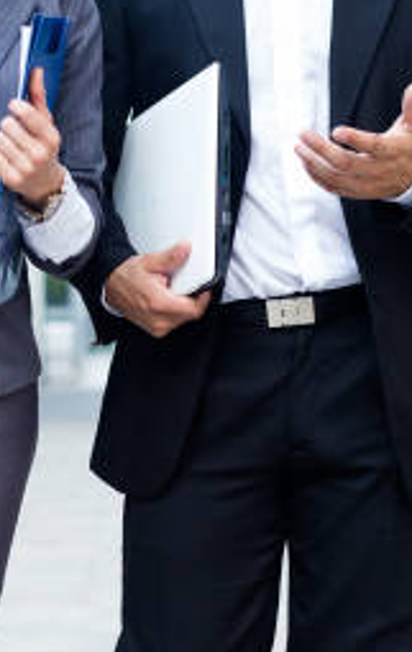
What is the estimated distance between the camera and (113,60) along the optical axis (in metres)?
2.96

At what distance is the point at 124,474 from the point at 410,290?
0.53 m

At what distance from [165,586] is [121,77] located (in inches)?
32.1

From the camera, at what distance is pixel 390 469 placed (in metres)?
2.78

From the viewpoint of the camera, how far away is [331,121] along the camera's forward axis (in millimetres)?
2786

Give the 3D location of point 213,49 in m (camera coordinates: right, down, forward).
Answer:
(0.01, -0.42, 2.81)

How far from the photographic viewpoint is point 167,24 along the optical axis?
289 cm

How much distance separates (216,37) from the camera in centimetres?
281

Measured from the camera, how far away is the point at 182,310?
2.64 meters

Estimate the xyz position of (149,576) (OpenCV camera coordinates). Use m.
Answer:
(-0.09, 0.39, 2.85)

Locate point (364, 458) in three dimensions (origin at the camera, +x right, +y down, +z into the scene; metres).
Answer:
(0.24, 0.20, 2.76)

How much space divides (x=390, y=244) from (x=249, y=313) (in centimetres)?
24

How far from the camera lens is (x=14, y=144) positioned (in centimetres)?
247

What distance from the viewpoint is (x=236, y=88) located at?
2798 millimetres

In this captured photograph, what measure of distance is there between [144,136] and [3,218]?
0.39 m

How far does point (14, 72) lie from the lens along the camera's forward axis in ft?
8.78

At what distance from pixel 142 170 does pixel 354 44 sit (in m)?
0.38

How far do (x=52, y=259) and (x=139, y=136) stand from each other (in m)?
0.34
